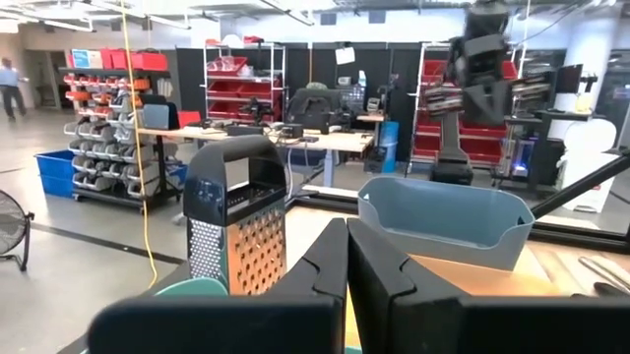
(1) the spot at 184,153 further than 6.9 meters from cam
Return a boolean.
Solution: False
(2) Can you tell if the spot at 74,171 is more than 2 meters away from the camera? Return a boolean.
Solution: True
(3) Given the spot at 103,192 and the spot at 341,76, return the one closer to the camera.
Solution: Pretty sure it's the spot at 103,192.
(4) How far into the scene is the spot at 110,301, counting from the camera?
Solution: Looks like 1.73 meters.
(5) The spot at 591,35 is how far from the camera?
Solution: About 3.79 meters.
